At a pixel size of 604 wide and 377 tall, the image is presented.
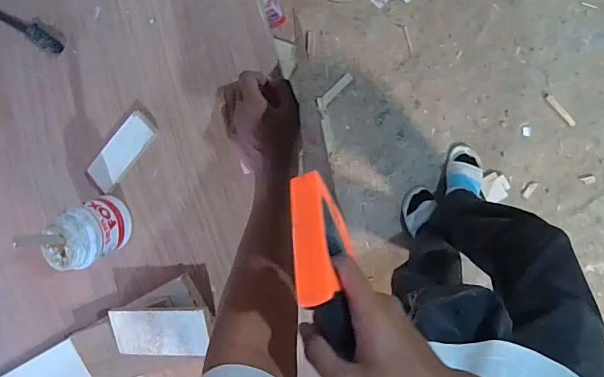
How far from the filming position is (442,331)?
1.624 feet

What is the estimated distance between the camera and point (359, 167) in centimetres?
134.3

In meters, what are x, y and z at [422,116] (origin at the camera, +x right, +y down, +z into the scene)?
(0.334, -0.206, 1.303)

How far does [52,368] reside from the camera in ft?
2.293

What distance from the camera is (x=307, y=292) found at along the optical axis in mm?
295

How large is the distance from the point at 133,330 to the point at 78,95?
347 mm

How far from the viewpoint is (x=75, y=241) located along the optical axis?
53.5cm

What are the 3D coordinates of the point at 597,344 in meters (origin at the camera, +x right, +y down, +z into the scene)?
(0.397, 0.212, 0.530)

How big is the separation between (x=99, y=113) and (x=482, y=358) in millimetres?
596

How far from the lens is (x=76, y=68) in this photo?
2.107ft

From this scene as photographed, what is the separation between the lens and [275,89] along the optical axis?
0.573 meters

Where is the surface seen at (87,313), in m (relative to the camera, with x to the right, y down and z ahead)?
(-0.352, 0.195, 0.698)

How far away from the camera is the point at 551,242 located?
733mm

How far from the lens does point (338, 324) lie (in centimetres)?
31.3
